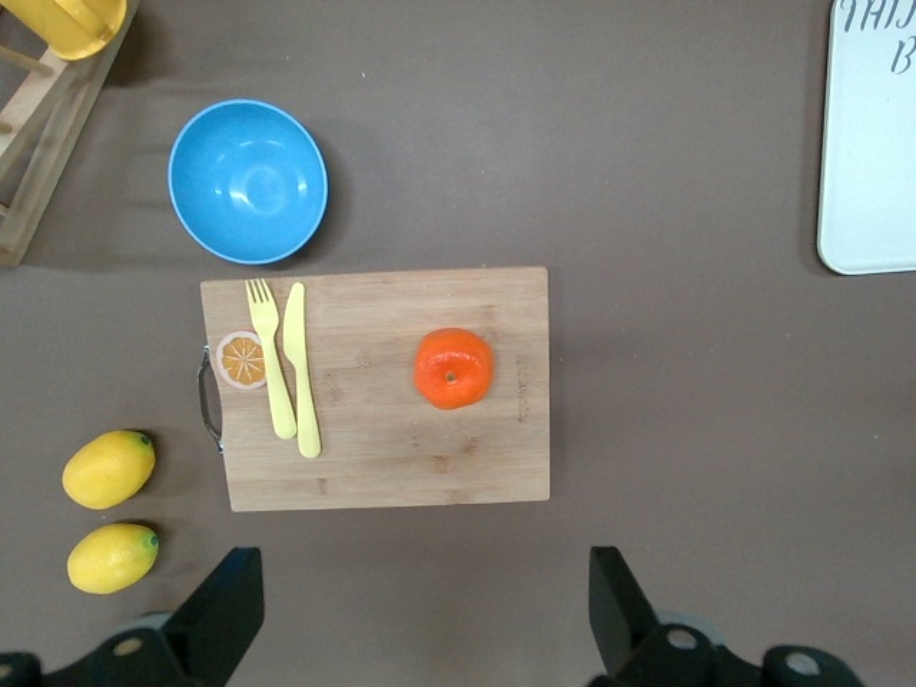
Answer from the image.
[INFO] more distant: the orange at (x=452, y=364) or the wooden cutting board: wooden cutting board
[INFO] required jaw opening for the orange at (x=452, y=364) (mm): 70
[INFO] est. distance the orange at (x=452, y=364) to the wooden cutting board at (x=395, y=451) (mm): 132
